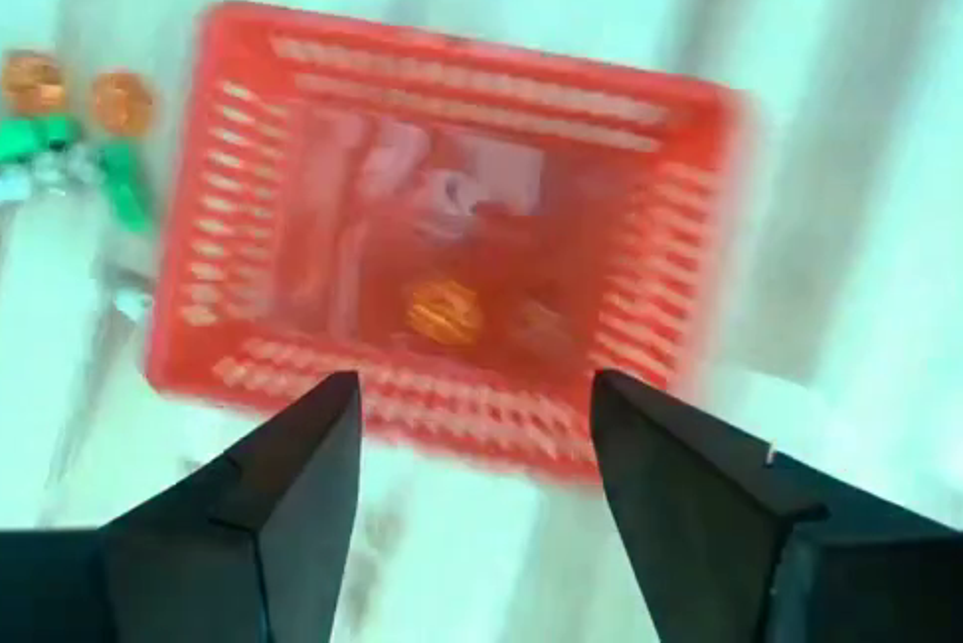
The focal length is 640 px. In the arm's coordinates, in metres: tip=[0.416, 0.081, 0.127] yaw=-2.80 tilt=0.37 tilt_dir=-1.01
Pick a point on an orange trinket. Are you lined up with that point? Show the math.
Orange trinket: at (443, 311)
Where the gripper would land: (483, 336)
Offset right in the image ≈ -0.015 m
Offset up in the image ≈ 0.009 m
Image right, in the arm's axes = (cos(yaw), sin(yaw)) = (cos(-2.80), sin(-2.80)) = (-0.942, -0.335)
Image up, in the arm's axes = (-sin(yaw), cos(yaw)) = (0.335, -0.942)
Move = offset right × image right + offset up × image up = -0.015 × (-0.942, -0.335) + 0.009 × (0.335, -0.942) = (0.017, -0.003) m
New position = tip + move = (0.416, 0.081) + (0.017, -0.003) = (0.433, 0.078) m
Length of the move = √(0.017² + (-0.003)²) = 0.017 m
Lined up (within 0.02 m)? 0.017 < 0.02, so yes
